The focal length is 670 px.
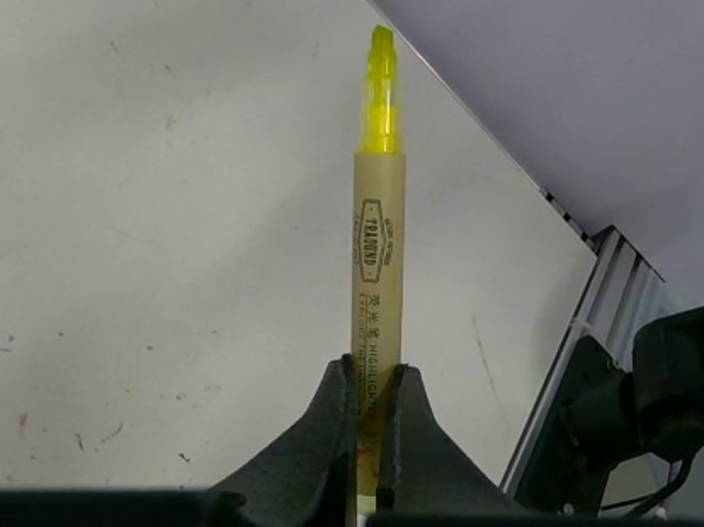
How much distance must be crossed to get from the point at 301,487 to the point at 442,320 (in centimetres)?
44.0

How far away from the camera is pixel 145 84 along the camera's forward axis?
0.463 m

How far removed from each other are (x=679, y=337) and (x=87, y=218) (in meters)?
0.386

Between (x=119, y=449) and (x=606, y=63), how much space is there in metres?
0.552

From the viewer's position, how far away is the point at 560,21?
0.639 metres

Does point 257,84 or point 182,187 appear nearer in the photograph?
point 182,187

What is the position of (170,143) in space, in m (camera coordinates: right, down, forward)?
(-0.117, -0.078, 0.450)

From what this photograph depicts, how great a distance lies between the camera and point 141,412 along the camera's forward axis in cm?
35.5

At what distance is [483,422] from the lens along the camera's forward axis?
19.07 inches

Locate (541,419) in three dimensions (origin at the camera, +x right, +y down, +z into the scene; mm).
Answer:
(151, 124, 515)

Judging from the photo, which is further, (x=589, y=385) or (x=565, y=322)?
(x=565, y=322)

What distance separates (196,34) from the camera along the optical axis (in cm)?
51.3

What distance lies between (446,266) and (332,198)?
4.37 inches

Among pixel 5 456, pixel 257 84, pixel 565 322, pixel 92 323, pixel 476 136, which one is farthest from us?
pixel 476 136

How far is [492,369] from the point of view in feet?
1.696

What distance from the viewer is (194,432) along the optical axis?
36.4 centimetres

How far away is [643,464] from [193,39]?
0.510 meters

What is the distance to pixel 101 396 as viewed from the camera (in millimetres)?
347

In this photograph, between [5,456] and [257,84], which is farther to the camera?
[257,84]

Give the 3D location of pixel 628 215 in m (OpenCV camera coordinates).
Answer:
(0.302, -0.053, 0.707)

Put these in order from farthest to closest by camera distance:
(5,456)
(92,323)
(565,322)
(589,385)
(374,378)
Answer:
(565,322)
(589,385)
(92,323)
(5,456)
(374,378)

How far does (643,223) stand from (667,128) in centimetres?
11.0

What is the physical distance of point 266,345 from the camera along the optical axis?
41.5cm
